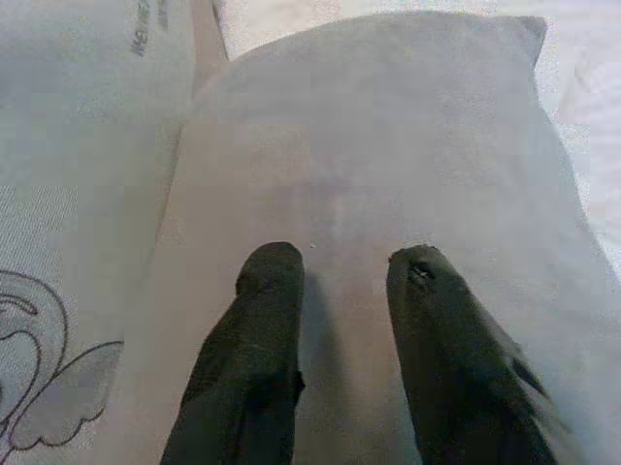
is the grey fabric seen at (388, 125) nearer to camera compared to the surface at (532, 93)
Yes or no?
yes
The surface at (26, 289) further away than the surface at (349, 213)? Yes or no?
yes
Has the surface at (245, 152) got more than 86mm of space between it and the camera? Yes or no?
yes
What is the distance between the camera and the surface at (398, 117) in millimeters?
165mm
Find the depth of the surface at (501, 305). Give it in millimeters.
126mm
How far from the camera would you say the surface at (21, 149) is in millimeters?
193mm
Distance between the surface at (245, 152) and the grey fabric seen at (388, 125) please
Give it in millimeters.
62mm
